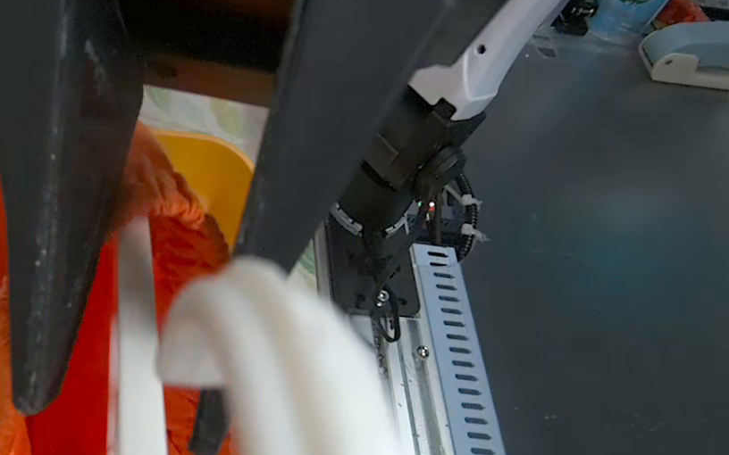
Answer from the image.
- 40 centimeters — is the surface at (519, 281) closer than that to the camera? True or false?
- False
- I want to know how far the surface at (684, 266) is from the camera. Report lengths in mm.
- Roughly 692 millimeters
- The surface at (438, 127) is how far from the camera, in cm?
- Roughly 44.9 centimeters
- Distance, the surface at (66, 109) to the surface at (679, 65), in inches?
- Roughly 33.6 inches
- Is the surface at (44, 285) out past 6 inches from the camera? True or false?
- False
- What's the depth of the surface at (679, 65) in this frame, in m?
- Roughly 0.841 meters
